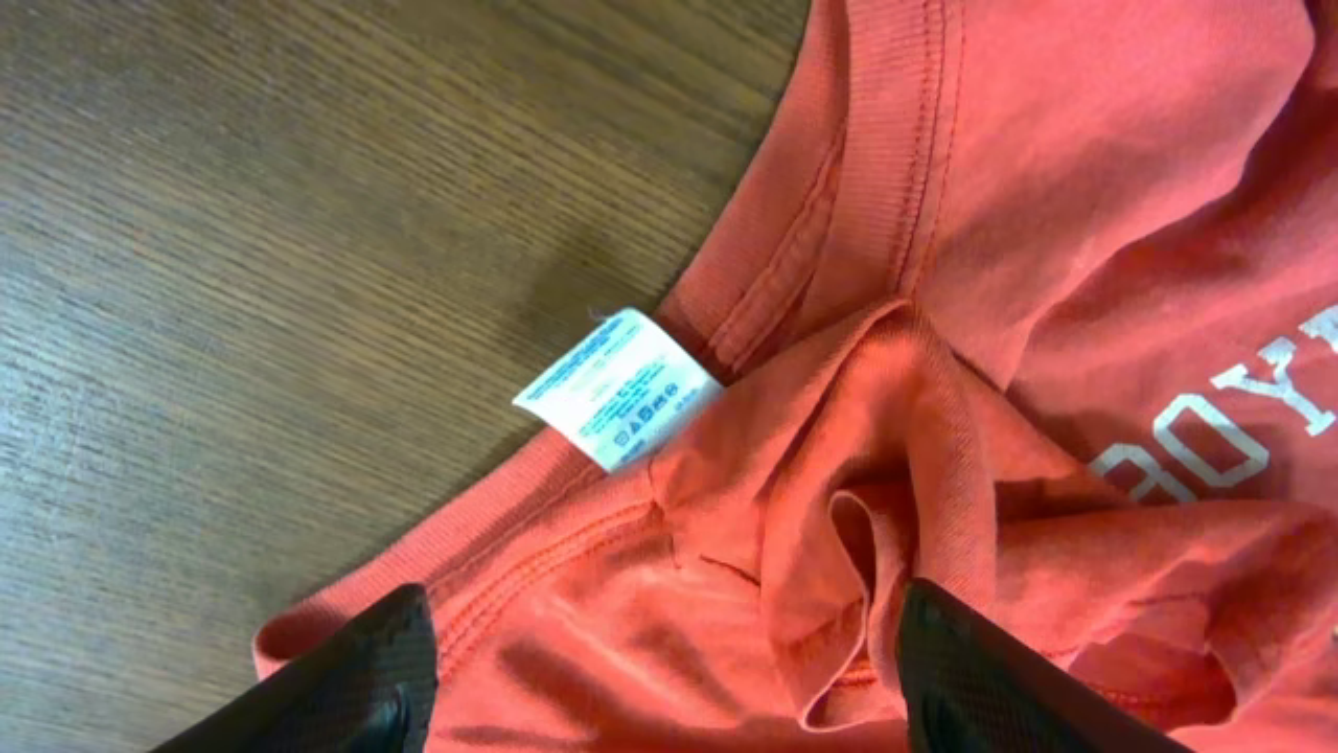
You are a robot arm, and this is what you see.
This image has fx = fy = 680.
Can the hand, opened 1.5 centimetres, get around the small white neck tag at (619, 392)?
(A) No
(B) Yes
A
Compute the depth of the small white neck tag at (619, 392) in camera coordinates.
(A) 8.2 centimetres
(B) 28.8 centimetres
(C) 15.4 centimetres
C
